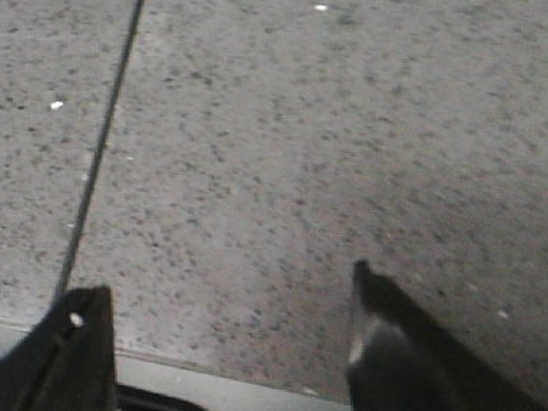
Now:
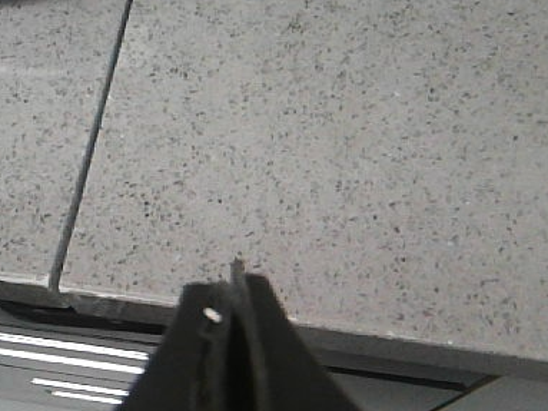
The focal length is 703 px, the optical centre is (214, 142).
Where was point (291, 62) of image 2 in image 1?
[337, 70]
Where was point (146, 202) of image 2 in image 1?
[155, 243]
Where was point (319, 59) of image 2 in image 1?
[372, 68]
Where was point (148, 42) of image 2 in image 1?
[166, 35]
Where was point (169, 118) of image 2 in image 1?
[186, 137]
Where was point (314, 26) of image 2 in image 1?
[370, 22]
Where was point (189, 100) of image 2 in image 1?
[211, 116]
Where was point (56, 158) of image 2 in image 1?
[54, 182]
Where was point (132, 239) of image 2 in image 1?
[137, 288]
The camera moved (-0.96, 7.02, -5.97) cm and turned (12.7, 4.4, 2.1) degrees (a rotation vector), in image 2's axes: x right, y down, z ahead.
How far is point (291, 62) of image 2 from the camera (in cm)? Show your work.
Match in image 1: (337, 70)
Lens distortion: small
With the camera's turn undone = (337, 70) rotated by (-12.7, -4.4, -2.1) degrees = (282, 223)
Shift in y = 223 - 62 = 161 px
Pixels from centre = 223 - 142 = 81 px
Depth = (focal length * move down - pixels from centre * move ahead) / shift = (703 * 7.02 - 81 * (-5.97)) / 161 = (4935.06 - (-483.57)) / 161 = 5418.63 / 161 = 33.7 cm
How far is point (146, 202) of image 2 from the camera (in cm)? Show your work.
Match in image 1: (155, 243)
Lens distortion: small
With the camera's turn undone = (155, 243) rotated by (-12.7, -4.4, -2.1) degrees = (102, 415)
Shift in y = 415 - 202 = 213 px
Pixels from centre = 415 - 142 = 273 px
Depth = (focal length * move down - pixels from centre * move ahead) / shift = (703 * 7.02 - 273 * (-5.97)) / 213 = (4935.06 - (-1629.81)) / 213 = 6564.87 / 213 = 30.8 cm
